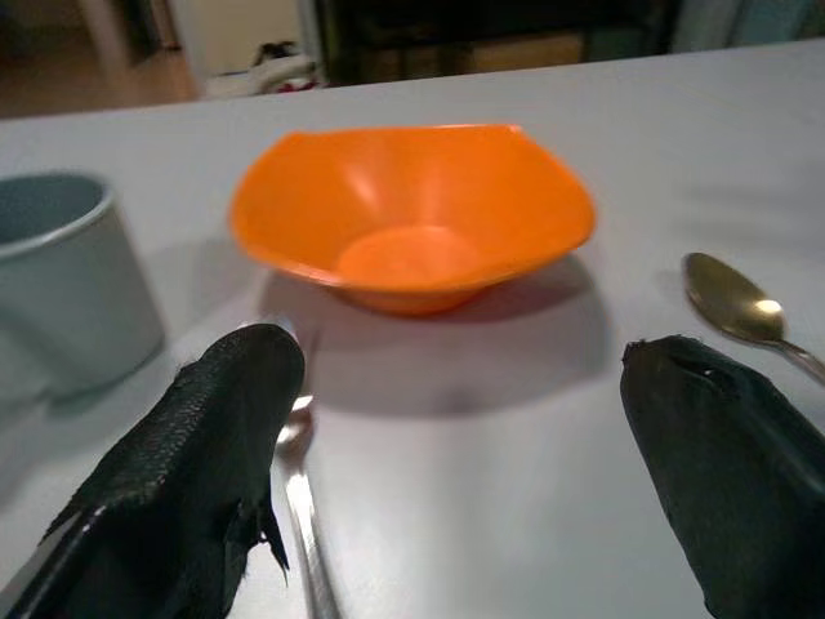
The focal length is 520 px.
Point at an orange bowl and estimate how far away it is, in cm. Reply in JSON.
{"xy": [405, 218], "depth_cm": 33.3}
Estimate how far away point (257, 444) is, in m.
0.079
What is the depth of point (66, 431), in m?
0.220
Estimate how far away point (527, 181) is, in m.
0.299
